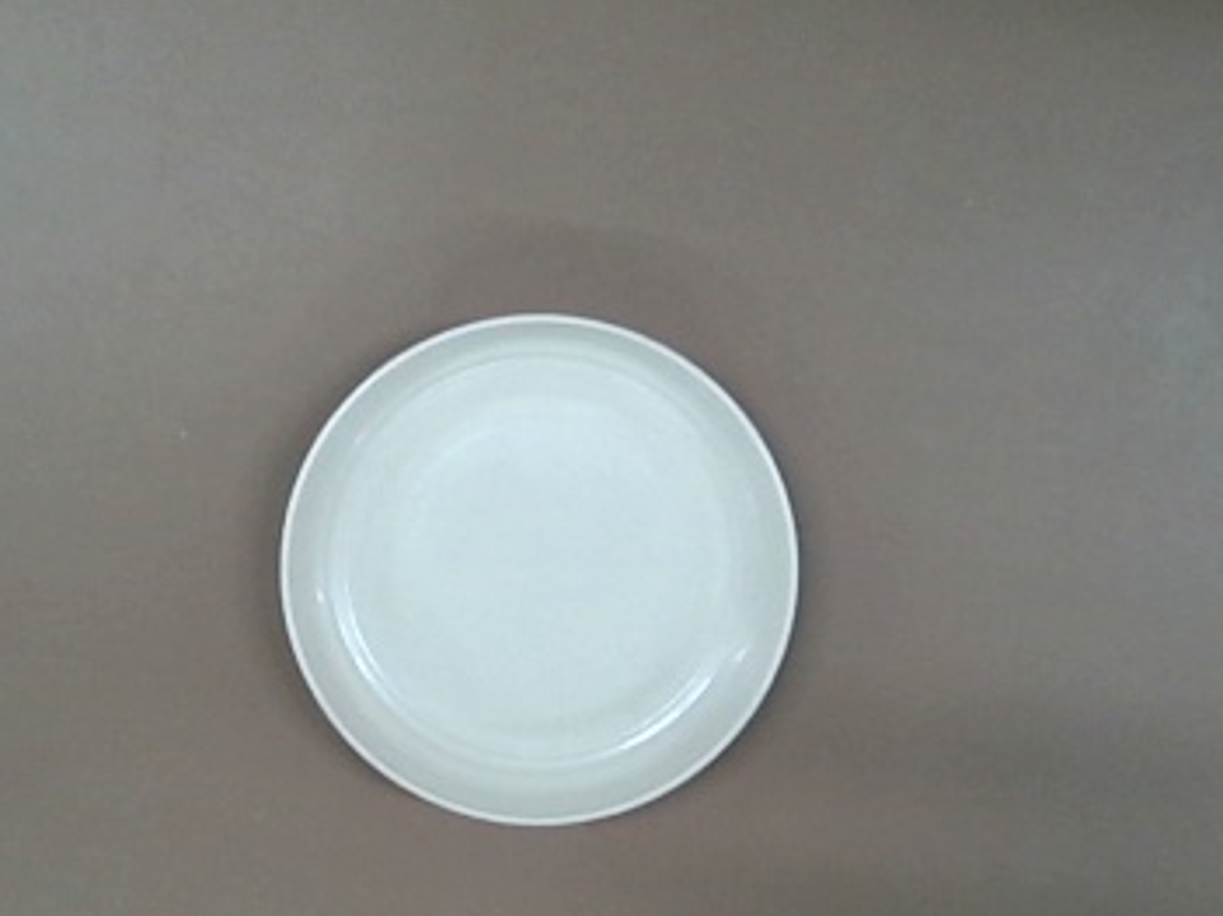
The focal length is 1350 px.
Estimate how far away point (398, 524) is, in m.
0.54
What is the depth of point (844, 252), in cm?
52.0
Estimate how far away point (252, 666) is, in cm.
55.2
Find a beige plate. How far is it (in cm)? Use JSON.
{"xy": [541, 565], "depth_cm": 53.8}
